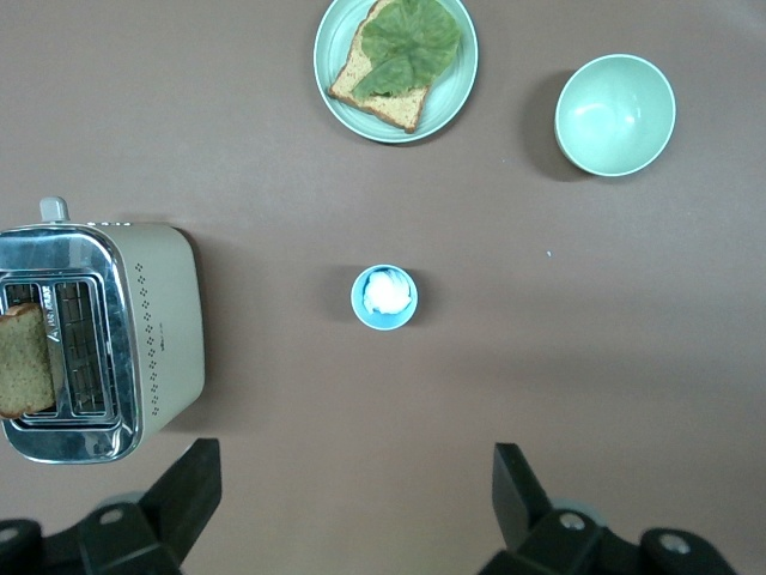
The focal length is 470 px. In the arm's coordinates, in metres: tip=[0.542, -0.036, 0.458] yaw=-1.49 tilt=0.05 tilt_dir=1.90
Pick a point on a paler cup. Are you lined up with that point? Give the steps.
Paler cup: at (385, 297)
Going straight down, the gripper lands at: (395, 307)
Error right in the image ≈ -0.012 m
Error up in the image ≈ 0.012 m
Image right, in the arm's axes = (cos(yaw), sin(yaw)) = (cos(-1.49), sin(-1.49)) = (0.081, -0.997)
Image up, in the arm's axes = (-sin(yaw), cos(yaw)) = (0.997, 0.081)
Move = error right × image right + error up × image up = -0.012 × (0.081, -0.997) + 0.012 × (0.997, 0.081) = (0.011, 0.013) m
Goal = tip + move = (0.542, -0.036) + (0.011, 0.013) = (0.553, -0.023) m
Length of the move = √(0.011² + 0.013²) = 0.017 m
Lined up (within 0.02 m)? 0.017 < 0.02, so yes
